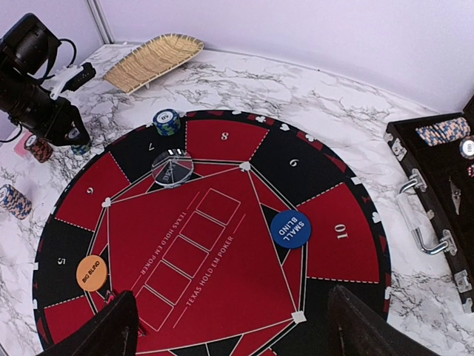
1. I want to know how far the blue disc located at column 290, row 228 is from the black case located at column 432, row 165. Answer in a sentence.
The distance from the blue disc located at column 290, row 228 to the black case located at column 432, row 165 is 23.2 cm.
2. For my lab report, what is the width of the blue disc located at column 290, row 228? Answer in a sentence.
Width-wise, the blue disc located at column 290, row 228 comes in at 4.8 cm.
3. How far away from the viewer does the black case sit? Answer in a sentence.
Looking through the camera, the black case is about 28.8 cm away.
